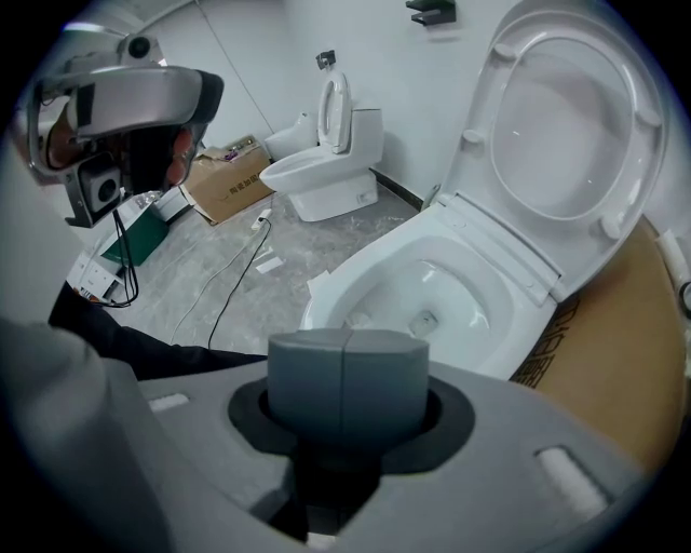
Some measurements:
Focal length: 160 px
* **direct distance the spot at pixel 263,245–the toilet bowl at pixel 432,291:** 107.1 centimetres
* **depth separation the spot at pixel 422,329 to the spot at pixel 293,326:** 22.2 centimetres
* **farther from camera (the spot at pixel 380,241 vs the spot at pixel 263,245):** the spot at pixel 263,245
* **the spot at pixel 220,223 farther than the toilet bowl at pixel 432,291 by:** 98.3 centimetres
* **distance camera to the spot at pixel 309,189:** 92.3 centimetres
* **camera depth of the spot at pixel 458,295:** 39.7 centimetres
